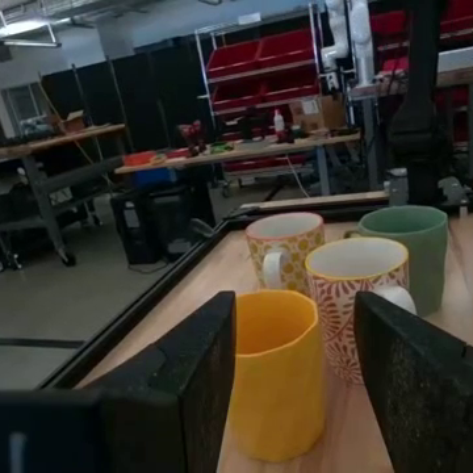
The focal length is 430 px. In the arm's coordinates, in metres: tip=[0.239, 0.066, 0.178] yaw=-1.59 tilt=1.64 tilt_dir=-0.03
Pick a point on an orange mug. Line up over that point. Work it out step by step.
Orange mug: pixel (275, 375)
Where the gripper would land: below the image
Error right in the image ≈ -0.022 m
Error up in the image ≈ 0.140 m
Image right, in the arm's axes = (cos(yaw), sin(yaw)) = (cos(-1.59), sin(-1.59)) = (-0.019, -1.000)
Image up, in the arm's axes = (-sin(yaw), cos(yaw)) = (1.000, -0.019)
Move = error right × image right + error up × image up = -0.022 × (-0.019, -1.000) + 0.140 × (1.000, -0.019) = (0.140, 0.019) m
Goal = tip + move = (0.239, 0.066) + (0.140, 0.019) = (0.379, 0.085) m
Distance to move = √(0.140² + 0.019²) = 0.141 m
Lined up before moving (within 0.02 m)? 0.141 ≥ 0.02, so no
